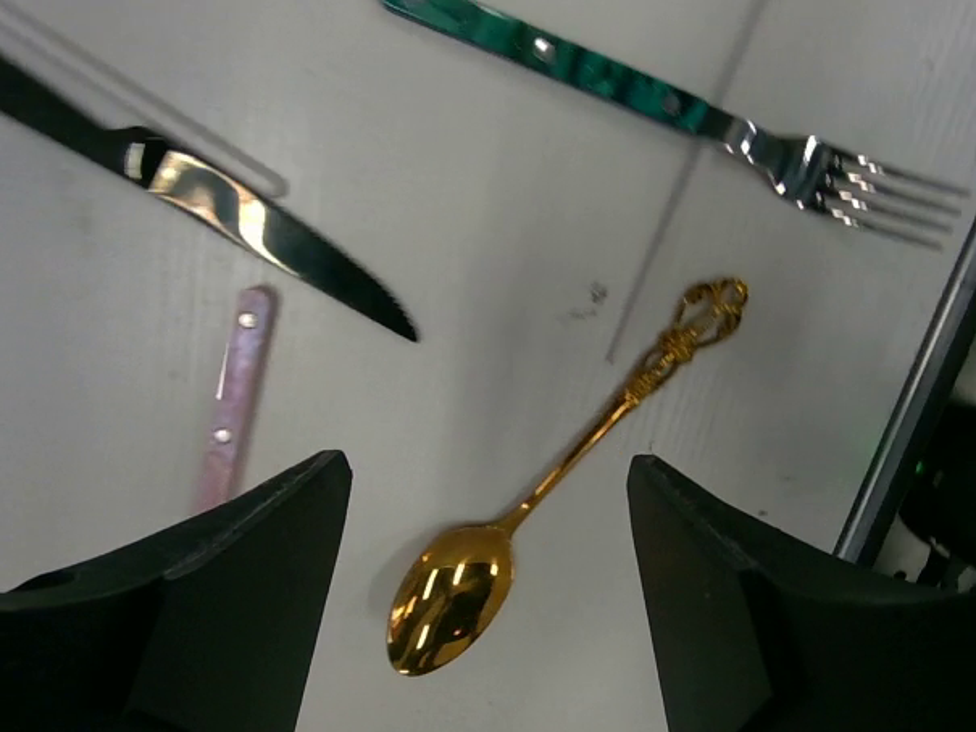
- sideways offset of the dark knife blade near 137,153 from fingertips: left 12.3 cm
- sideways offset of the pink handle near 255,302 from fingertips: left 8.9 cm
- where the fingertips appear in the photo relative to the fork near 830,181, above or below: below
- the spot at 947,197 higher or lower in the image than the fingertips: higher
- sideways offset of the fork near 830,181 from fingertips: right 12.2 cm
